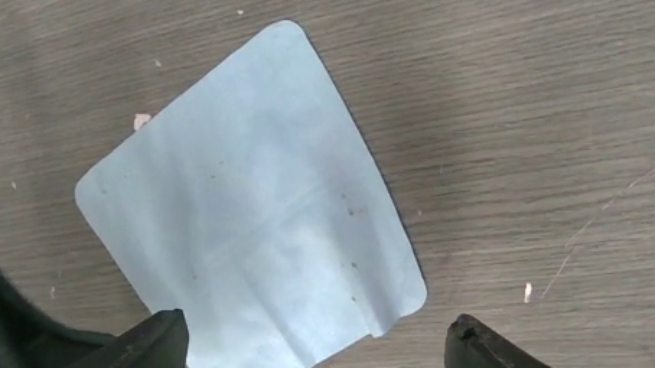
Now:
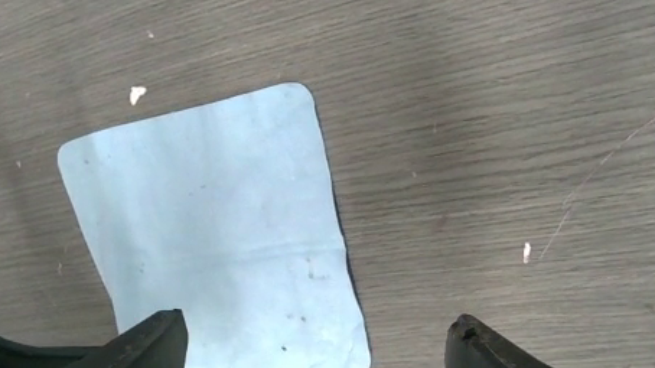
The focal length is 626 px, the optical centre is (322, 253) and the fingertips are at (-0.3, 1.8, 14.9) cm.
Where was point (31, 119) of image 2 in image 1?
[29, 140]
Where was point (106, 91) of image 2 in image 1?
[108, 117]
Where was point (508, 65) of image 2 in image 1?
[516, 111]
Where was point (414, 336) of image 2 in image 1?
out of view
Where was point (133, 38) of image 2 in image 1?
[139, 65]
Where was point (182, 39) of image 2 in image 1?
[189, 69]
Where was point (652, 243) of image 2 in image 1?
[650, 287]
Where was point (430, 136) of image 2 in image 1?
[437, 176]
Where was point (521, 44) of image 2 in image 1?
[529, 90]
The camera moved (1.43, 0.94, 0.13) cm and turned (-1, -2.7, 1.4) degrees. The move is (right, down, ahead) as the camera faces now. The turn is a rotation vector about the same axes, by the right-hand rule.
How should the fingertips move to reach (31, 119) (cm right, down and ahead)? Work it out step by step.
Same point in image 1: (29, 140)
Lens distortion: small
With the camera's turn undone = (29, 140) rotated by (1, 2.7, -1.4) degrees = (61, 138)
Disparity in x = 61 - 31 = 30 px
Pixels from centre = 61 - 322 = -261 px
Depth = (focal length * move right - pixels from centre * move ahead) / disparity = (626 * 1.43 - (-261) * 0.13) / 30 = (895.18 - (-33.93)) / 30 = 929.11 / 30 = 31.0 cm
Right of the camera ≈ -14.6 cm
Down from the camera ≈ -6.7 cm
From the fingertips = (right, down, depth) - fingertips = (-14.6, -6.7, 31.0) - (-0.3, 1.8, 14.9) = (-14.3, -8.5, 16.1) cm
If I closed now, would that point be between the fingertips? no
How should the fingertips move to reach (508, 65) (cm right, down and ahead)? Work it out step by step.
Same point in image 1: (516, 111)
Lens distortion: small
With the camera's turn undone = (516, 111) rotated by (1, 2.7, -1.4) degrees = (546, 92)
Disparity in x = 546 - 508 = 38 px
Pixels from centre = 546 - 322 = 224 px
Depth = (focal length * move right - pixels from centre * move ahead) / disparity = (626 * 1.43 - 224 * 0.13) / 38 = (895.18 - 29.12) / 38 = 866.06 / 38 = 22.8 cm
Right of the camera = (x - centre x) * depth / focal length = (508 - 322) * 22.8 / 626 = 6.8 cm
Down from the camera = (y - centre y) * depth / focal length = (65 - 253) * 22.8 / 626 = -6.8 cm
From the fingertips = (right, down, depth) - fingertips = (6.8, -6.8, 22.8) - (-0.3, 1.8, 14.9) = (7.1, -8.6, 7.9) cm
If I closed now, would that point be between the fingertips? no
